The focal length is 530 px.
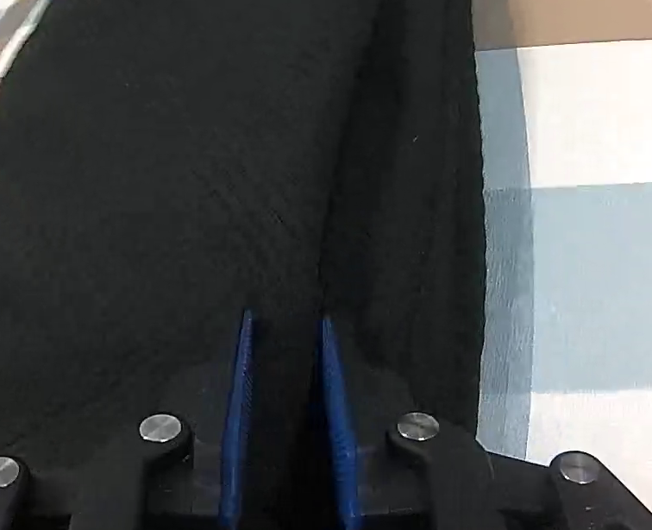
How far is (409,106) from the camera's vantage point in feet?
0.553

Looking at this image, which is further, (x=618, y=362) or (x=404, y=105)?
(x=404, y=105)

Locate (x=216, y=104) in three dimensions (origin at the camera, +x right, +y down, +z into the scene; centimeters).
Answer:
(-4.0, -5.8, 18.6)

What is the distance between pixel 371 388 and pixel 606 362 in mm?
75

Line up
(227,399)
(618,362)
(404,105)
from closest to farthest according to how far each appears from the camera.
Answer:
1. (227,399)
2. (618,362)
3. (404,105)

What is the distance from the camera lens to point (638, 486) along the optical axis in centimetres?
11.2

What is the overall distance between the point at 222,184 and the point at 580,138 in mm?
120

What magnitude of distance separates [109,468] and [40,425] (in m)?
0.119

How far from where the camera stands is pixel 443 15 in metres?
0.183

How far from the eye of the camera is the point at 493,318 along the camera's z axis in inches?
5.74

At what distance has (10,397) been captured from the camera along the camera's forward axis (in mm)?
171

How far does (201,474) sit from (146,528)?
0.042 feet

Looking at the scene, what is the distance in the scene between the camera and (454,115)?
0.164m

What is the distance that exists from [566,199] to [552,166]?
0.014m

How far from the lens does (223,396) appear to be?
0.093m

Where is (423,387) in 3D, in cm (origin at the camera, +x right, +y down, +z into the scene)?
(2.5, 3.1, 13.0)

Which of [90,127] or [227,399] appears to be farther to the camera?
[90,127]

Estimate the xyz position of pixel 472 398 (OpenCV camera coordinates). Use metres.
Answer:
(0.039, 0.036, 0.134)

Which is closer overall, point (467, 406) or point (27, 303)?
point (467, 406)

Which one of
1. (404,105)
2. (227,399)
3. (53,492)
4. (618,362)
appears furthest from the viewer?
(404,105)

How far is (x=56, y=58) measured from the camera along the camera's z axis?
0.236m

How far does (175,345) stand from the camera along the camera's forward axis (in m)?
0.154

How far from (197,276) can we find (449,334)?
76mm
